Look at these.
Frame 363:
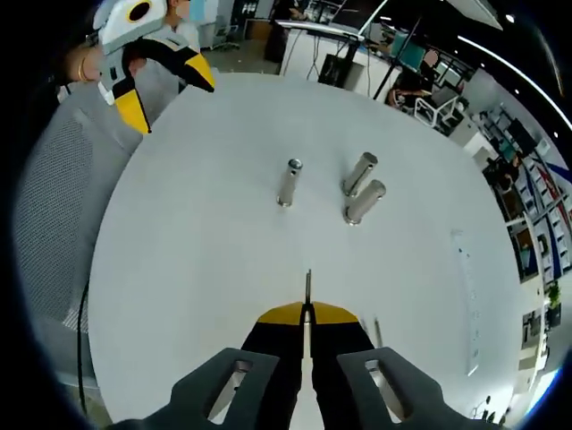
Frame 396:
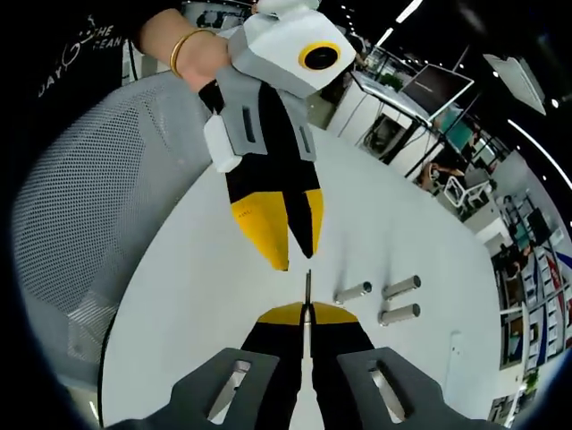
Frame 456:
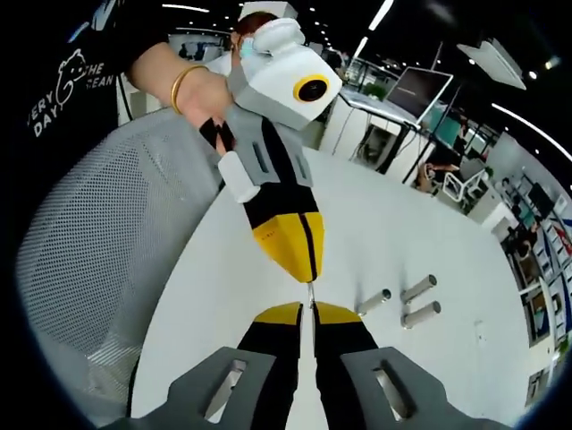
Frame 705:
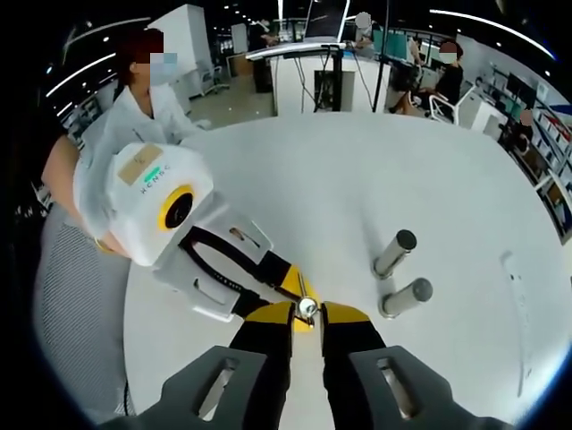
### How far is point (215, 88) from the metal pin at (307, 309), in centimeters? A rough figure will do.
Measured in 3D, the distance from point (215, 88) to the metal pin at (307, 309) is 421 centimetres.

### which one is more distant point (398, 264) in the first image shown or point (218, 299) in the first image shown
Of the two, point (398, 264) in the first image shown and point (218, 299) in the first image shown, the farther is point (398, 264) in the first image shown.

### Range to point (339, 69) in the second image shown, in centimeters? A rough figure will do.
Along the camera's viewing axis, point (339, 69) in the second image shown is 10 centimetres out.

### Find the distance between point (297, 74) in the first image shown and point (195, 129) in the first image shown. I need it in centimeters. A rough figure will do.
Point (195, 129) in the first image shown lies at a distance from point (297, 74) in the first image shown of about 178 centimetres.

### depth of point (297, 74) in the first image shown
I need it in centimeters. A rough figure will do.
Point (297, 74) in the first image shown is at a depth of 148 centimetres.

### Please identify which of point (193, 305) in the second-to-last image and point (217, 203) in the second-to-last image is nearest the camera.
Weighing point (193, 305) in the second-to-last image against point (217, 203) in the second-to-last image for camera distance, the nearer is point (193, 305) in the second-to-last image.

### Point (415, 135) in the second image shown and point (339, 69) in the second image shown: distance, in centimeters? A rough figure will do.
Point (339, 69) in the second image shown lies at a distance from point (415, 135) in the second image shown of about 201 centimetres.

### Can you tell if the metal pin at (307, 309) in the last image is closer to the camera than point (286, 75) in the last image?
Yes

